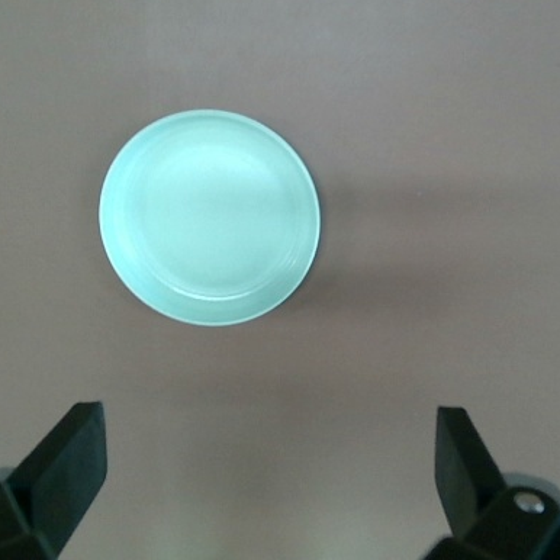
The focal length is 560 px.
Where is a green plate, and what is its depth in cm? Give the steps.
Location: (209, 216)
Edge pixels: (99, 218), (319, 218)
Span in pixels = 319 - 99 = 220 px
Real span ≈ 19.9 cm
Distance from the camera = focal length * real span / span in pixels = 560 * 19.9 / 220 = 50.7 cm
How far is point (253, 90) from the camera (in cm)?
50.3
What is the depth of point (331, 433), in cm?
57.3
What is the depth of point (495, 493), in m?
0.11
